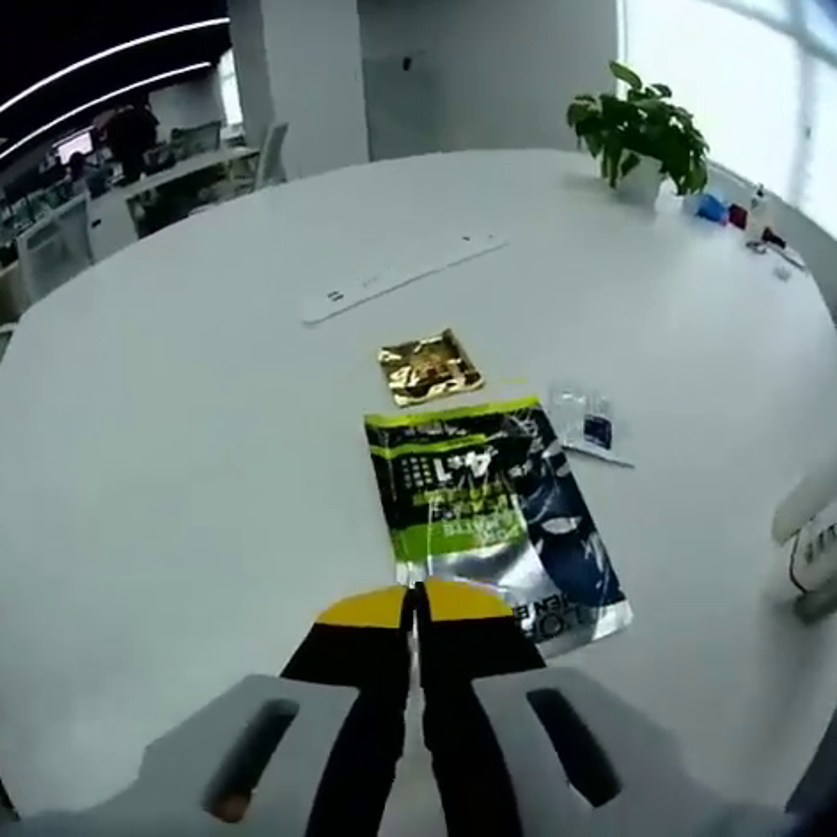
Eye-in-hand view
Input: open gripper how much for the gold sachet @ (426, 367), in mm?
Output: About 63 mm, judging by the image.
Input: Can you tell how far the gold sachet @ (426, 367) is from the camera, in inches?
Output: It's 10.6 in away.
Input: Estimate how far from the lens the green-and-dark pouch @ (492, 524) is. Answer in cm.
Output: 18.8 cm or so.
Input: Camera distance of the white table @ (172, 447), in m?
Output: Around 0.234 m.
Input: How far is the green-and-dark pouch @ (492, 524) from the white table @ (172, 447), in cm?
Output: ~21.6 cm
